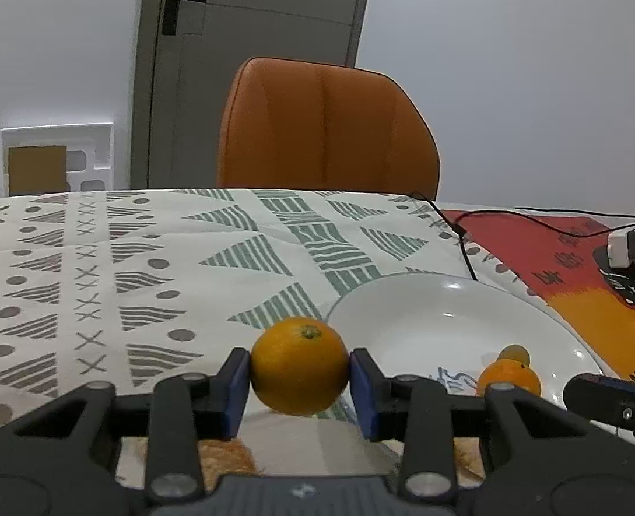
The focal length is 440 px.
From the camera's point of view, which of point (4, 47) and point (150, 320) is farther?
point (4, 47)

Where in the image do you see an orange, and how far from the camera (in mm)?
(300, 365), 130 mm

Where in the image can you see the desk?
(44, 285)

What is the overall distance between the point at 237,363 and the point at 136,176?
64.53 inches

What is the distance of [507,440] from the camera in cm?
7.2

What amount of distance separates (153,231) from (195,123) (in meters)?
1.31

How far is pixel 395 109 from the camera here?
84.6 cm

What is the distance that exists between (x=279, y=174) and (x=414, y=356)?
51.7cm

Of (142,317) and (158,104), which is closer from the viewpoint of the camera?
(142,317)

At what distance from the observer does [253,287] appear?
341 millimetres

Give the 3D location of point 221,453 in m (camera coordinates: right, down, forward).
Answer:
(-0.045, 0.093, 0.188)

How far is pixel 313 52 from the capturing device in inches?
63.12

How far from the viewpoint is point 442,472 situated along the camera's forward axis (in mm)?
64

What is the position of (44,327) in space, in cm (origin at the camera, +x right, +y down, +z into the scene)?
(-18.3, 4.7, 24.7)

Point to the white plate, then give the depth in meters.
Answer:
[423, 315], 0.319 meters

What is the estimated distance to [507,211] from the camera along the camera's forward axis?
0.66 meters

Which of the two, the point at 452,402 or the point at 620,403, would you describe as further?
the point at 620,403

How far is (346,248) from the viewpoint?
1.386 ft

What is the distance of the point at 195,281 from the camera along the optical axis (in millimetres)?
334

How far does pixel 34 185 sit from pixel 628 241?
1.75m
